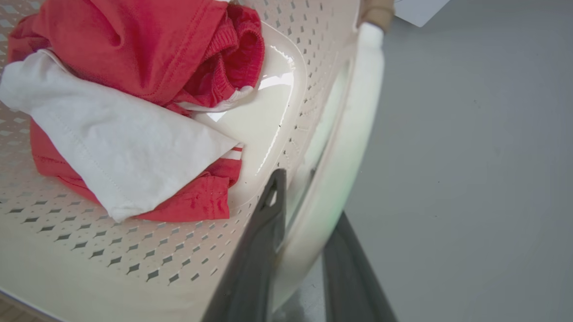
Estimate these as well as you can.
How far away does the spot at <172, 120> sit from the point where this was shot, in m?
0.222 metres
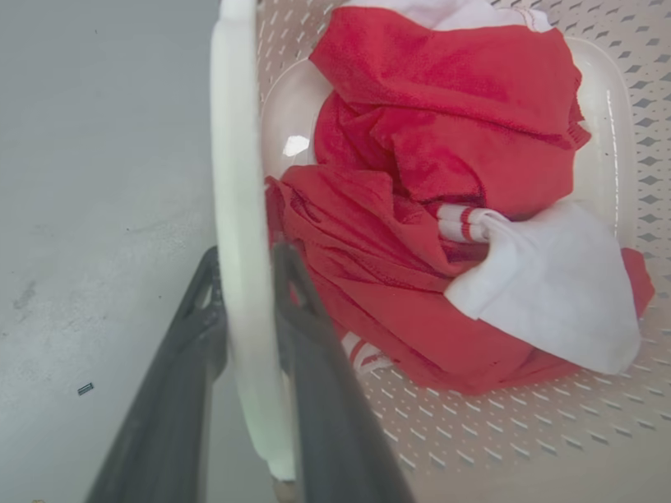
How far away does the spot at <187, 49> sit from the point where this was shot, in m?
0.252 metres
